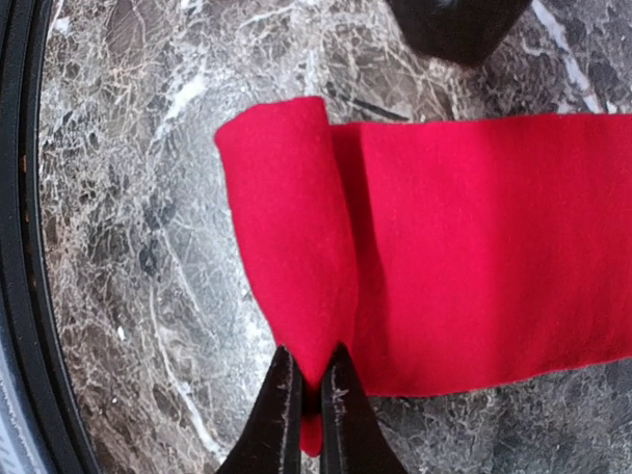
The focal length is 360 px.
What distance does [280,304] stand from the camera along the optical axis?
75 mm

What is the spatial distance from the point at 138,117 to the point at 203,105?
27mm

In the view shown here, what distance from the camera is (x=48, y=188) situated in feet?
0.404

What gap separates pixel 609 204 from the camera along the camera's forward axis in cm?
8.3

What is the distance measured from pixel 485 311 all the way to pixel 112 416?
0.497ft

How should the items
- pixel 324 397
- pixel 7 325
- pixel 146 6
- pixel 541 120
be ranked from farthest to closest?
pixel 7 325 → pixel 146 6 → pixel 541 120 → pixel 324 397

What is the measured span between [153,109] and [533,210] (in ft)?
0.414

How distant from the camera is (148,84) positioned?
0.111m

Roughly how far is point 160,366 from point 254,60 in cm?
11.2

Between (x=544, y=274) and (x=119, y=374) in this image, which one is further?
(x=119, y=374)

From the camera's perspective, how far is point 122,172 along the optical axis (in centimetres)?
11.5

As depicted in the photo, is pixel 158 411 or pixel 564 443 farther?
pixel 158 411

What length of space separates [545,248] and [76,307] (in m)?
0.171

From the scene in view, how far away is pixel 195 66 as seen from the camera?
0.108 meters

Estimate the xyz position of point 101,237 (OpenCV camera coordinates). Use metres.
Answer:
(-0.081, 0.000, 0.118)

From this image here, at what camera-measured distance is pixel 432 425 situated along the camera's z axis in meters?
0.101

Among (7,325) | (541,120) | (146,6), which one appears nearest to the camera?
(541,120)

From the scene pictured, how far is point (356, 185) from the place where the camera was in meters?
0.092

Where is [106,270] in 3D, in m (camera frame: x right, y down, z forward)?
(-0.079, 0.013, 0.119)

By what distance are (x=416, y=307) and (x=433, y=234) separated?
20 mm

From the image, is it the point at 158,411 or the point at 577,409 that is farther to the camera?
the point at 158,411

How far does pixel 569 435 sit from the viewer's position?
0.092 meters

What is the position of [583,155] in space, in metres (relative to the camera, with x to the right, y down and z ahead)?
(0.080, -0.024, 0.084)
